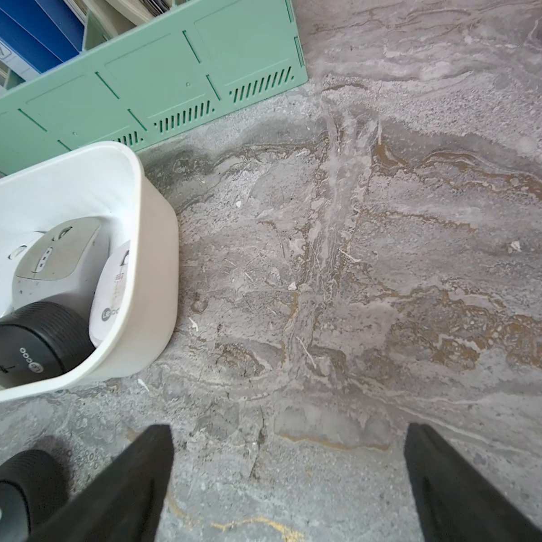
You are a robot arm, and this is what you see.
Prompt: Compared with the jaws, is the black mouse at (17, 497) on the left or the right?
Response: left

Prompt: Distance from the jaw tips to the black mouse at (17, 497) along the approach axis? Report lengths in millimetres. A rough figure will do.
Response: around 48 millimetres

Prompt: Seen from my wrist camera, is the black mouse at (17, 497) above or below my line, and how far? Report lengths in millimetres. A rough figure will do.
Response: down: 123 millimetres

